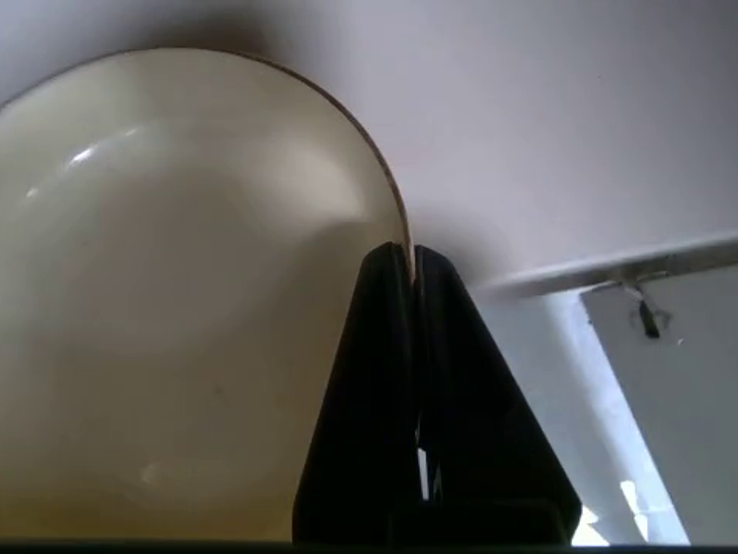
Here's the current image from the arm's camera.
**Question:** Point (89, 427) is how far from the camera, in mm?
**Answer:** Somewhere near 173 mm.

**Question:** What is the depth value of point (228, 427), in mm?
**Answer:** Point (228, 427) sits about 174 mm away.

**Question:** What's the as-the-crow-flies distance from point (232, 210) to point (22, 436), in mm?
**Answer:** approx 102 mm

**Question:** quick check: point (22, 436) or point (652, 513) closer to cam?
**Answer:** Point (22, 436) is closer.

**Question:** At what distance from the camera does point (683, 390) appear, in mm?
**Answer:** 321 mm from the camera.

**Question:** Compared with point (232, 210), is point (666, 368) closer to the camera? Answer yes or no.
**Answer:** no

